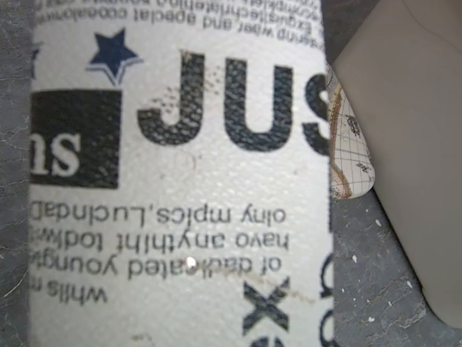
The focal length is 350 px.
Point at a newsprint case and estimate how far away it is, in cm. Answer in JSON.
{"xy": [179, 159], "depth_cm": 6.1}
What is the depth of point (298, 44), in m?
0.069
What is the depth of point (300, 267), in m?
0.066
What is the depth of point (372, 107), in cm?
33.6
